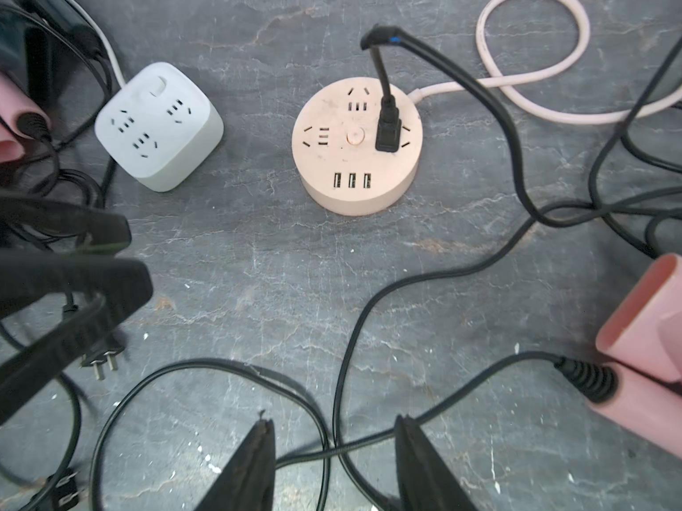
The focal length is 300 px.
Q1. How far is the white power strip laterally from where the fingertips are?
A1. left by 16.4 cm

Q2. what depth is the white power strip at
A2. 27.0 cm

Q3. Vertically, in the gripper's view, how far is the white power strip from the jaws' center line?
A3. up by 7.1 cm

